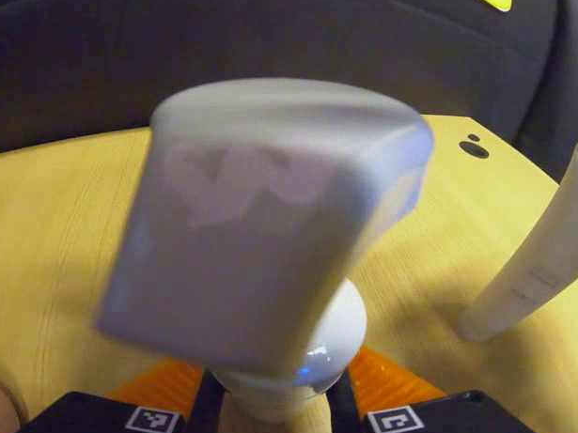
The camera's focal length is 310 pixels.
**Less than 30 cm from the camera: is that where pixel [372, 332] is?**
Yes

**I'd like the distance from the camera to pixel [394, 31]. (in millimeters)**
326 mm

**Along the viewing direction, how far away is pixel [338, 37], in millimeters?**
322 mm

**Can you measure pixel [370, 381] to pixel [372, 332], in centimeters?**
10.1 cm

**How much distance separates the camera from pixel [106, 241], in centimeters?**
23.7 cm

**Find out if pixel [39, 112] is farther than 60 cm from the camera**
No

